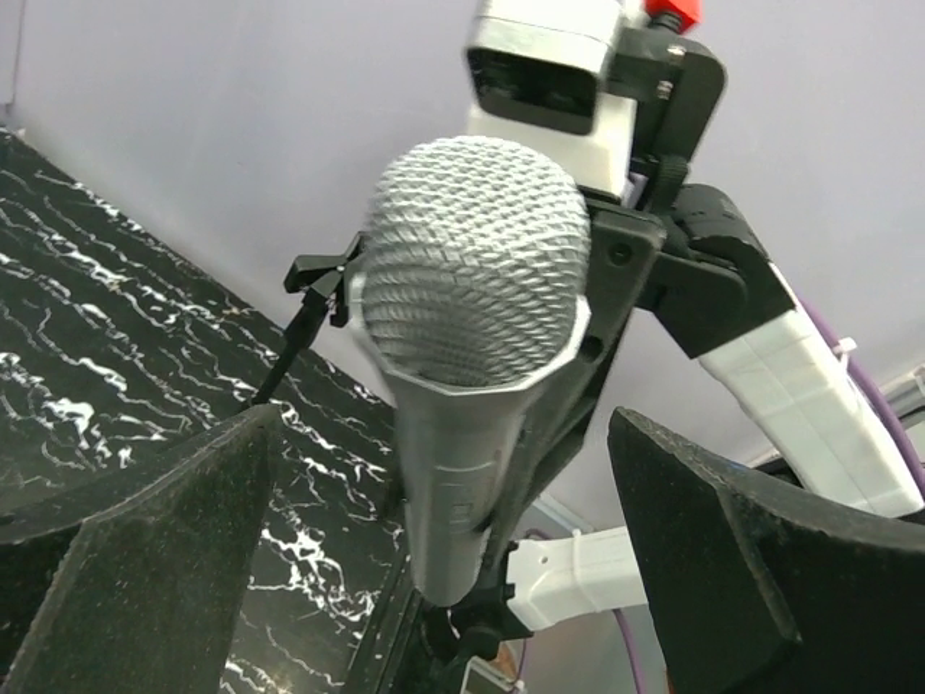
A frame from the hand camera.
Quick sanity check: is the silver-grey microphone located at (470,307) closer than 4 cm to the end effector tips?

no

